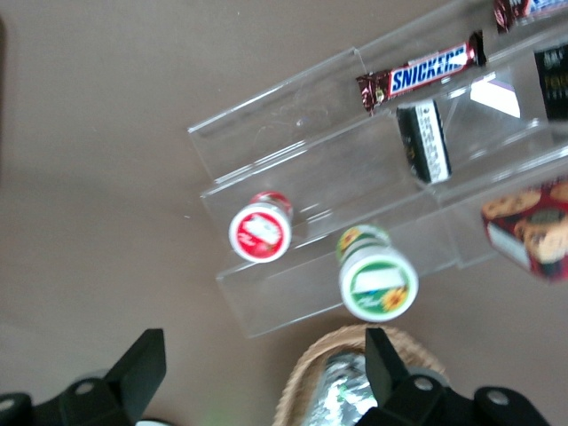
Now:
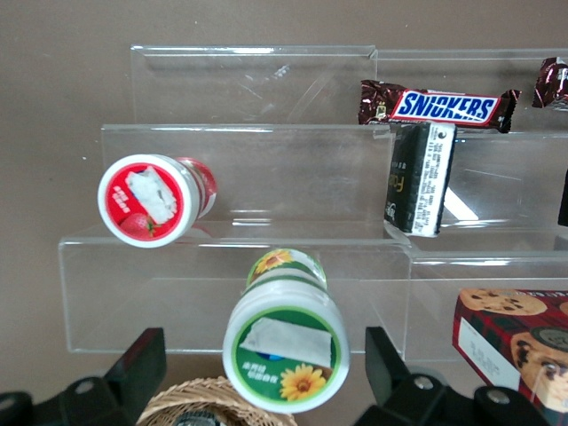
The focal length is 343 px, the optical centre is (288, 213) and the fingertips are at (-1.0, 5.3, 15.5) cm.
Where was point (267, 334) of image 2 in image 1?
[364, 281]
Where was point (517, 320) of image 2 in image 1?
[518, 214]
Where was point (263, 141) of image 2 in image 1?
[306, 159]
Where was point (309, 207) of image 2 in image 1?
[356, 189]
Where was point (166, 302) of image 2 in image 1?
[293, 287]
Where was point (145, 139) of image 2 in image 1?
[230, 192]
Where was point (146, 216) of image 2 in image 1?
[265, 243]
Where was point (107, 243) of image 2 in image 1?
[247, 267]
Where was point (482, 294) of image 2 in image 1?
[496, 203]
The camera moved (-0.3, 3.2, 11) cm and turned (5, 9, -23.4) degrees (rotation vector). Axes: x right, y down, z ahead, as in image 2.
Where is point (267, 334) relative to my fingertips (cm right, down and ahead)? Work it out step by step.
Same point in image 1: (364, 281)
Lens distortion: small
With the camera's turn undone = (364, 281) rotated by (-5, -9, 23.4) degrees = (272, 325)
Shift in y = 325 - 334 = -9 px, too small to triangulate
Depth ≈ 14.2 cm
Right of the camera = (x - centre x) · depth / focal length = (267 - 288) · 14.2 / 343 = -0.9 cm
Down from the camera = (y - centre y) · depth / focal length = (334 - 213) · 14.2 / 343 = 5.0 cm
Offset = (right, down, depth) - fingertips = (-0.9, 5.0, 14.2) - (-1.0, 5.3, 15.5) = (0.1, -0.3, -1.3) cm
Between the fingers? yes
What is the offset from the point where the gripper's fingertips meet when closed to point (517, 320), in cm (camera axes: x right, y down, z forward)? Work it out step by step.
Same point in image 1: (518, 214)
Lens distortion: small
With the camera's turn undone = (518, 214) rotated by (-5, -9, 23.4) degrees = (428, 317)
Shift in x = 428 - 517 = -89 px
Pixels from centre = 428 - 288 = 140 px
Depth = (focal length · move right - pixels from centre · move ahead) / shift = (343 · (-0.3) - 140 · 11) / (-89) = (-102.9 - 1540) / (-89) = -1642.9 / (-89) = 18.5 cm
Right of the camera ≈ 12.6 cm
Down from the camera ≈ 5.8 cm
Offset = (right, down, depth) - fingertips = (12.6, 5.8, 18.5) - (-1.0, 5.3, 15.5) = (13.6, 0.5, 3.0) cm
Between the fingers? no
